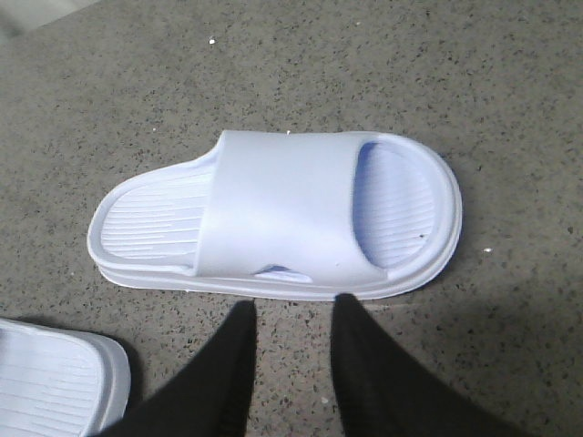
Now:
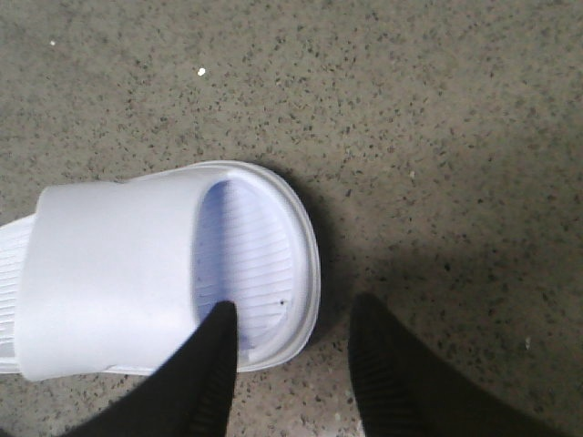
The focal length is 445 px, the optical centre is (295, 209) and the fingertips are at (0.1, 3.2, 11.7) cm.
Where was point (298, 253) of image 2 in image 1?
[445, 196]
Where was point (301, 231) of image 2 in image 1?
[447, 181]
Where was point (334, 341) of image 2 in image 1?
[458, 283]
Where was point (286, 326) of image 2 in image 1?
[424, 253]
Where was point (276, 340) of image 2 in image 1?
[414, 263]
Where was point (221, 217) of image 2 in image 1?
[364, 173]
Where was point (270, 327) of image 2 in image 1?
[406, 256]
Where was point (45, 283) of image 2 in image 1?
[228, 196]
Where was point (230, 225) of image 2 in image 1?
[372, 180]
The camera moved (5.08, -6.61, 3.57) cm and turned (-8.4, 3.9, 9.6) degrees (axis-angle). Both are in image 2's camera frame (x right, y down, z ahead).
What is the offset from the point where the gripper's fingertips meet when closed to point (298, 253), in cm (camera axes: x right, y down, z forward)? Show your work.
In image 1: (445, 196)
Lens distortion: small
With the camera's turn undone = (445, 196) rotated by (8.4, -3.9, -9.6) degrees = (405, 109)
Disparity in y = 109 - 253 = -144 px
Pixels from centre = 109 - 209 = -100 px
Depth = (focal length * move down - pixels from centre * move ahead) / disparity = (445 * (-6.61) - (-100) * 3.57) / (-144) = (-2941.45 - (-357)) / (-144) = -2584.45 / (-144) = 17.9 cm
Right of the camera = (x - centre x) * depth / focal length = (298 - 295) * 17.9 / 445 = 0.1 cm
Down from the camera = (y - centre y) * depth / focal length = (253 - 209) * 17.9 / 445 = 1.8 cm
Offset = (right, down, depth) - fingertips = (0.1, 1.8, 17.9) - (0.1, 3.2, 11.7) = (0.0, -1.4, 6.2) cm
Is that point where the fingertips would close? no
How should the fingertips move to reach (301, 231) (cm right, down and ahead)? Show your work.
In image 1: (447, 181)
Lens distortion: small
With the camera's turn undone = (447, 181) rotated by (8.4, -3.9, -9.6) degrees = (405, 93)
Disparity in y = 93 - 231 = -138 px
Pixels from centre = 93 - 209 = -116 px
Depth = (focal length * move down - pixels from centre * move ahead) / disparity = (445 * (-6.61) - (-116) * 3.57) / (-138) = (-2941.45 - (-414.12)) / (-138) = -2527.33 / (-138) = 18.3 cm
Right of the camera = (x - centre x) * depth / focal length = (301 - 295) * 18.3 / 445 = 0.2 cm
Down from the camera = (y - centre y) * depth / focal length = (231 - 209) * 18.3 / 445 = 0.9 cm
Offset = (right, down, depth) - fingertips = (0.2, 0.9, 18.3) - (0.1, 3.2, 11.7) = (0.1, -2.3, 6.6) cm
Is that point where the fingertips would close? no
